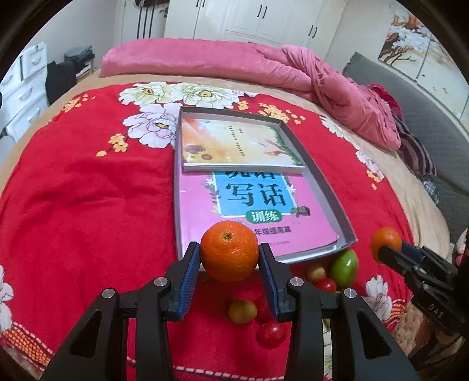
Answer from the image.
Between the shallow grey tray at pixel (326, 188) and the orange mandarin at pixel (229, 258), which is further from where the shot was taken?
That would be the shallow grey tray.
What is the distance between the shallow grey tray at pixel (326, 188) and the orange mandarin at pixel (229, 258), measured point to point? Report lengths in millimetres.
It comes to 230 millimetres.
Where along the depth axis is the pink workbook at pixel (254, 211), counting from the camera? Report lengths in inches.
Estimated at 8.9 inches.
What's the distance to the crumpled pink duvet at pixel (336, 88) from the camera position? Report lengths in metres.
0.502 metres.
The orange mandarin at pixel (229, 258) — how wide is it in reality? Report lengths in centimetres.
It measures about 3.5 centimetres.
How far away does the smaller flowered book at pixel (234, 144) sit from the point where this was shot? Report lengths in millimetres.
Around 295 millimetres.
